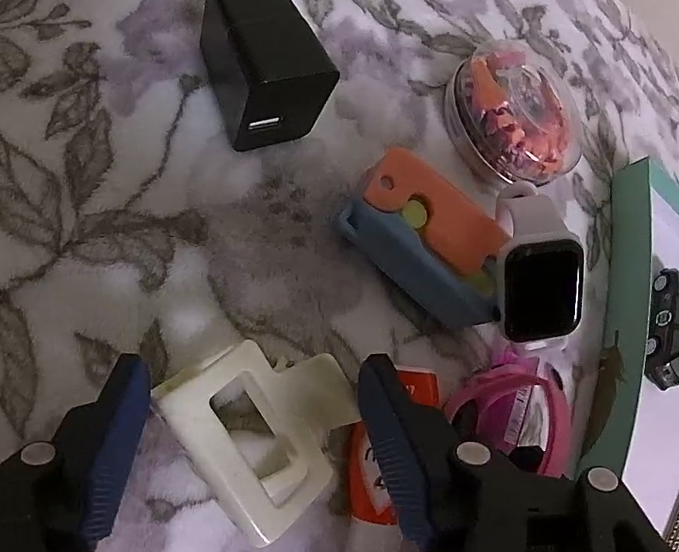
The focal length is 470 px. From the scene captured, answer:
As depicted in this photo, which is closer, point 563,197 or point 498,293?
point 498,293

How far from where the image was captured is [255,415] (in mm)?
145

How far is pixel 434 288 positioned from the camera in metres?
0.164

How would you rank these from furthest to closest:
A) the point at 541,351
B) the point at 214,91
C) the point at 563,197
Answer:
1. the point at 563,197
2. the point at 541,351
3. the point at 214,91

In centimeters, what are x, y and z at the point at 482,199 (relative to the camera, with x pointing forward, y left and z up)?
(20.2, -6.6, 3.3)

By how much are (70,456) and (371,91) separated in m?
0.176

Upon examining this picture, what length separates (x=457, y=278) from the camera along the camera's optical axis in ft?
0.542

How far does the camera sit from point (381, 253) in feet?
0.528

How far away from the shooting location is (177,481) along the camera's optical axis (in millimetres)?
132

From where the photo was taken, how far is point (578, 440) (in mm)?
202

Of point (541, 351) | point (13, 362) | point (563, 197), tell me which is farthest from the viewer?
point (563, 197)

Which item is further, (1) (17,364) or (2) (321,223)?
(2) (321,223)

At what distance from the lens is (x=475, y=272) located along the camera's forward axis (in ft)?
0.550

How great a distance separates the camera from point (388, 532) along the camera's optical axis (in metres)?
0.138

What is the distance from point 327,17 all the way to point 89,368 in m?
0.176

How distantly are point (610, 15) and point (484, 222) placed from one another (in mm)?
322

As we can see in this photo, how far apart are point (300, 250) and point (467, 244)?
6.1cm

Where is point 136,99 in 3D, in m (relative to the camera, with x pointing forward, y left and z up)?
(0.149, 0.072, 0.064)

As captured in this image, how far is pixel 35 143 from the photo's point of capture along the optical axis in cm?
13.2

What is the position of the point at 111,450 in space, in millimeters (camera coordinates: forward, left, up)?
(80, 43, -35)

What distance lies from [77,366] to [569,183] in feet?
0.806

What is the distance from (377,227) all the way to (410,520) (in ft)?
0.322

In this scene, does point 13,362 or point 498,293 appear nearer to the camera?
point 13,362
